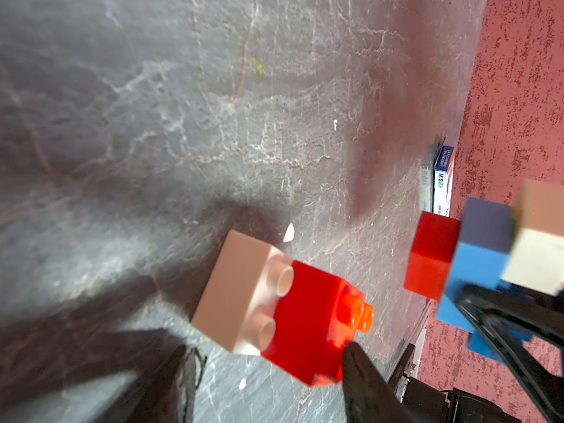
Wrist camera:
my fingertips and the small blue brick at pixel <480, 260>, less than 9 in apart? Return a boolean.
True
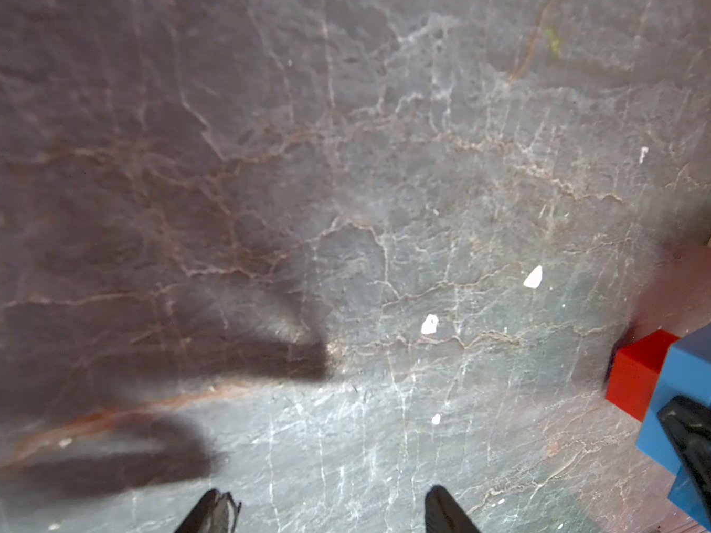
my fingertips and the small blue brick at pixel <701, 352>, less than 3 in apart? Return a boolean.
False
